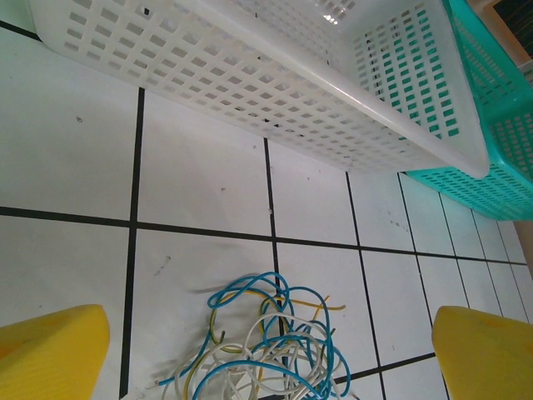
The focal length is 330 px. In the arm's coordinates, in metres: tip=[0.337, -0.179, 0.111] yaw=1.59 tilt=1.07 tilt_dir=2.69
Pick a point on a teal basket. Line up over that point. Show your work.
Teal basket: pixel (500, 196)
Going straight down, the gripper lands at: (142, 335)
Offset right in the image ≈ 0.401 m
Offset up in the image ≈ 0.170 m
Image right, in the arm's axes = (cos(yaw), sin(yaw)) = (cos(1.59), sin(1.59)) = (-0.019, 1.000)
Image up, in the arm's axes = (-sin(yaw), cos(yaw)) = (-1.000, -0.019)
Move = offset right * image right + offset up * image up = 0.401 * (-0.019, 1.000) + 0.170 * (-1.000, -0.019) = (-0.178, 0.398) m
Target = tip + move = (0.337, -0.179) + (-0.178, 0.398) = (0.159, 0.219) m
Distance to move = sqrt((-0.178)^2 + 0.398^2) = 0.436 m
Lined up before moving (within 0.02 m)? 0.436 >= 0.02, so no
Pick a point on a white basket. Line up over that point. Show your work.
White basket: pixel (313, 75)
Going straight down, the gripper lands at: (142, 335)
Offset right in the image ≈ 0.020 m
Offset up in the image ≈ 0.101 m
Image right, in the arm's axes = (cos(yaw), sin(yaw)) = (cos(1.59), sin(1.59)) = (-0.019, 1.000)
Image up, in the arm's axes = (-sin(yaw), cos(yaw)) = (-1.000, -0.019)
Move = offset right * image right + offset up * image up = 0.020 * (-0.019, 1.000) + 0.101 * (-1.000, -0.019) = (-0.101, 0.018) m
Target = tip + move = (0.337, -0.179) + (-0.101, 0.018) = (0.236, -0.161) m
Distance to move = sqrt((-0.101)^2 + 0.018^2) = 0.103 m
Lined up before moving (within 0.02 m)? 0.103 >= 0.02, so no
